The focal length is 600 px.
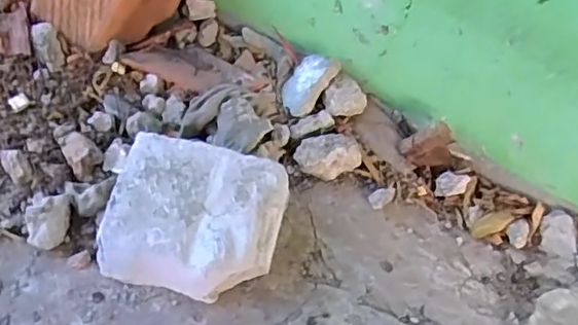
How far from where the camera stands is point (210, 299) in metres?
0.818

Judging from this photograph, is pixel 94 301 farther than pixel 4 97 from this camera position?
No

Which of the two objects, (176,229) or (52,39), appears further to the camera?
(52,39)

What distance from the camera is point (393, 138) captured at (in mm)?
1008

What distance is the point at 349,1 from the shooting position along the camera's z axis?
951 millimetres

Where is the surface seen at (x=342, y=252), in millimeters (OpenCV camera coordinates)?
(80, 134, 890)

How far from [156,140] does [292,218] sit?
0.236 meters

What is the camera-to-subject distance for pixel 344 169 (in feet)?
3.107

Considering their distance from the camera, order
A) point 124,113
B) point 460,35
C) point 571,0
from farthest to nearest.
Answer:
point 124,113 > point 460,35 > point 571,0

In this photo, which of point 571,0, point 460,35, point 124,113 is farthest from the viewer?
point 124,113

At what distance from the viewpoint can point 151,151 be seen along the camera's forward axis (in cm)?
84.5

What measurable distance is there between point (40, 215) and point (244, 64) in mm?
438

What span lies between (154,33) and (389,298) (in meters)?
0.628

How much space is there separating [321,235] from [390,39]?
1.081ft

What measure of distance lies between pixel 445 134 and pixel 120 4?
577 millimetres

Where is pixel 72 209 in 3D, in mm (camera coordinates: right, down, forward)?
(-313, 68, 864)

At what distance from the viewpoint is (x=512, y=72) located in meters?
0.867

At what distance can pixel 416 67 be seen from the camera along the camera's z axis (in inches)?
37.74

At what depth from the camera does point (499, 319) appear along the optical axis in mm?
845

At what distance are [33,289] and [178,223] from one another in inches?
8.87

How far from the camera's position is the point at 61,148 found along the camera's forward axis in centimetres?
91.6

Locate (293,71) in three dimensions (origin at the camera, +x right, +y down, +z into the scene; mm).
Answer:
(8, -160, 1052)

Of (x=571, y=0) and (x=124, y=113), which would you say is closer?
(x=571, y=0)
